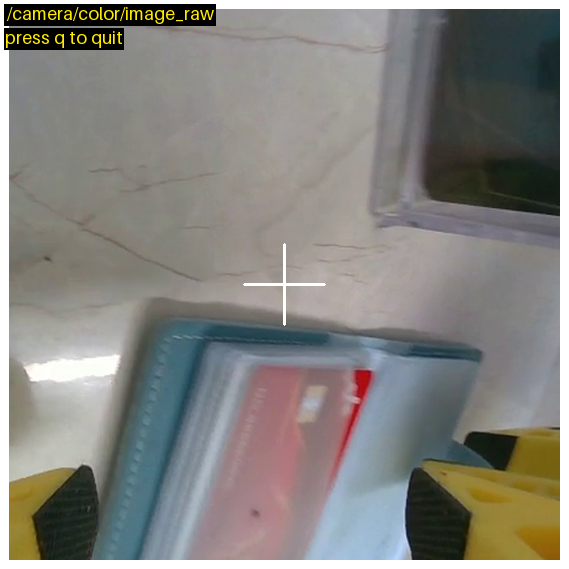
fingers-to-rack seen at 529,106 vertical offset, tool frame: 6.2 cm up
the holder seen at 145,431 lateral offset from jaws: 2.4 cm left
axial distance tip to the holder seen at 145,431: 2.3 cm
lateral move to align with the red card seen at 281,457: 0.8 cm right
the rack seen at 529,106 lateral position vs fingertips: 6.6 cm right
